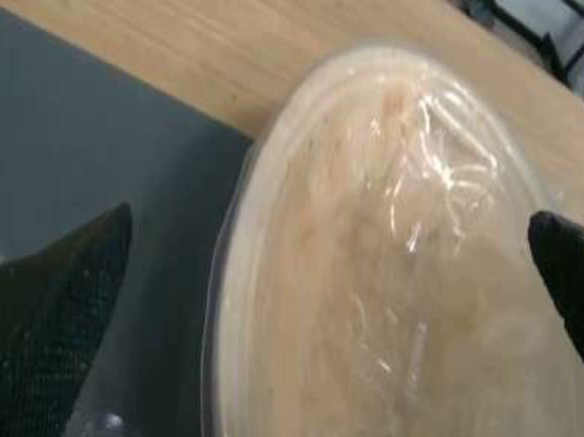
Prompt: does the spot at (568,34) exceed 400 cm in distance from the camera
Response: no

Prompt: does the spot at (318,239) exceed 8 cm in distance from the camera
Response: yes

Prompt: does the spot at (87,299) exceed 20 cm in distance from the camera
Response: no

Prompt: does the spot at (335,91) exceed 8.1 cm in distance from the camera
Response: yes

